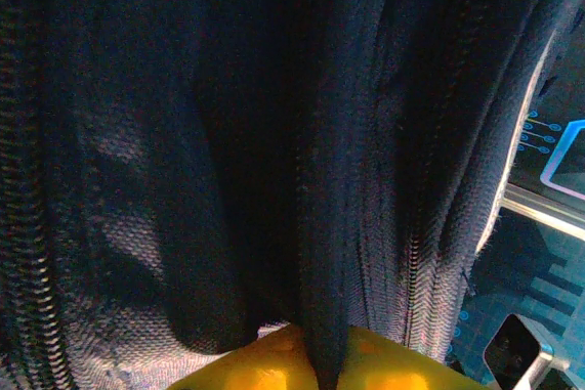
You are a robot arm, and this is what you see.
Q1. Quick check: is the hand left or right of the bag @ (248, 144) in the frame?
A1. right

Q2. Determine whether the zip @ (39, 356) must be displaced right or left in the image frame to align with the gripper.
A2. right

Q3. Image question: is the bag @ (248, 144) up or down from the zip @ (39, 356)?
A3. up

